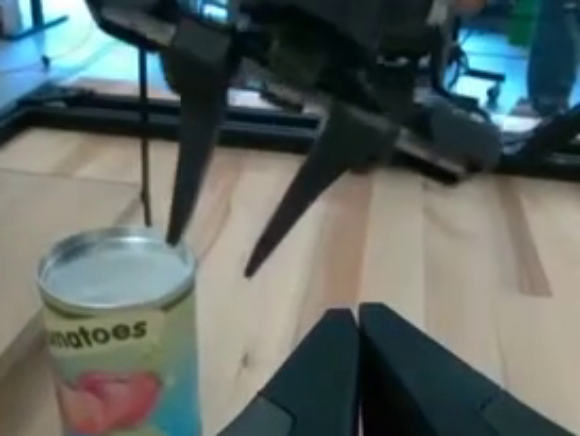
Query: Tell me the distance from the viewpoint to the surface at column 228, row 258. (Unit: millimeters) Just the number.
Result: 498
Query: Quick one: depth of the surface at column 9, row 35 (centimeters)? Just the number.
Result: 379.6
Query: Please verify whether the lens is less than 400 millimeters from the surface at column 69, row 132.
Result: Nope
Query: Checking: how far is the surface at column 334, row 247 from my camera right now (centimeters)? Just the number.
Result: 51.9
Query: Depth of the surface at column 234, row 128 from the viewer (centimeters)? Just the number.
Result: 68.8
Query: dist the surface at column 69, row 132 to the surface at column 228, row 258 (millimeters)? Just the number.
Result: 294
